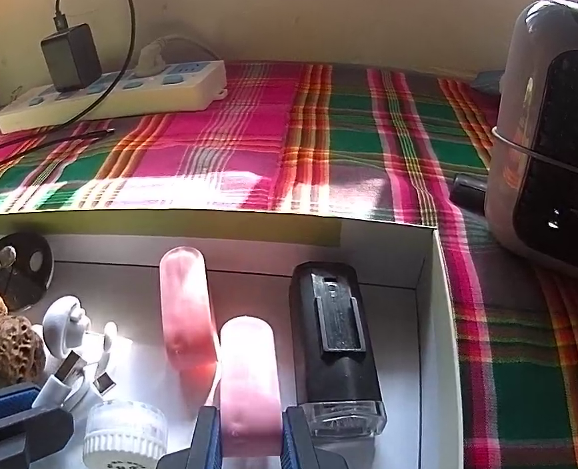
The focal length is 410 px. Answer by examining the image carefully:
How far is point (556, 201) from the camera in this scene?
0.520 ft

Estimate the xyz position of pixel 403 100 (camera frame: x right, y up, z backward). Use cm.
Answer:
(10.5, 12.5, -35.5)

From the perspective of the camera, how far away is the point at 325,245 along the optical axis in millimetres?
166

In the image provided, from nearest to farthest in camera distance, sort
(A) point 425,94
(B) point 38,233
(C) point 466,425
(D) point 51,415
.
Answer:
(D) point 51,415 < (C) point 466,425 < (B) point 38,233 < (A) point 425,94

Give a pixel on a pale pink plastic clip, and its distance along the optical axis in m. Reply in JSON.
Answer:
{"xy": [250, 383], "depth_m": 0.113}

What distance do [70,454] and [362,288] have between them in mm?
136

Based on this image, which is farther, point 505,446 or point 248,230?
point 248,230

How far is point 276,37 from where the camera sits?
16.70 inches

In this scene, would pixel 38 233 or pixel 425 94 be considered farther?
pixel 425 94

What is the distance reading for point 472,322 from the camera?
0.538 feet

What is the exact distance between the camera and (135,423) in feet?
0.342

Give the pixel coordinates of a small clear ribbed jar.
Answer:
(125, 436)

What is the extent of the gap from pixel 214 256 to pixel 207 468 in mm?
107

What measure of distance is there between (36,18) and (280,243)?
1.615 ft

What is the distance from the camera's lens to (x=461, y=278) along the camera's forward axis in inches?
7.21

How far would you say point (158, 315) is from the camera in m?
0.166

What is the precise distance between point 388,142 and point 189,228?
0.578ft

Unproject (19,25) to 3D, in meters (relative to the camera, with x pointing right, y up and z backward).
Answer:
(-0.338, 0.302, -0.409)

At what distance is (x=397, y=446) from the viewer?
12.1 cm
